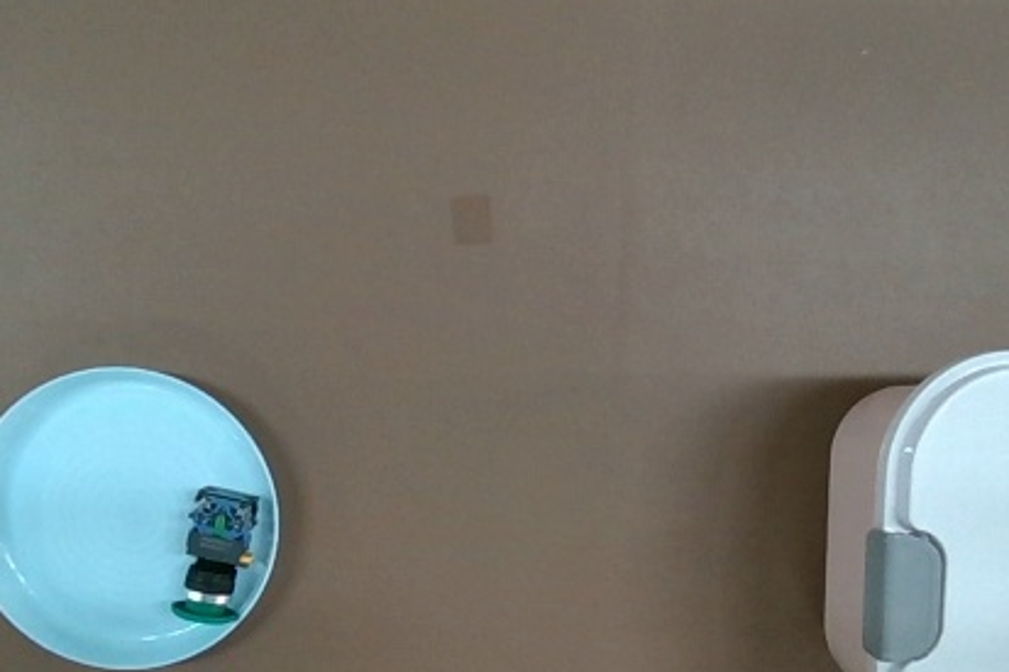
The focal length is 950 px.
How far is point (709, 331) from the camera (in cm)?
58.9
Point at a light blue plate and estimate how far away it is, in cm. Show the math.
Location: (86, 475)
Opposite edges: (120, 370), (120, 668)
Span in the image = 668 - 370 = 298 px
Physical span ≈ 18.3 cm
Depth = focal length × physical span / span in the image = 950 × 18.3 / 298 = 58.3 cm
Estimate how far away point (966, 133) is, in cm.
58.3
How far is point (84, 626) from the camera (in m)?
0.586
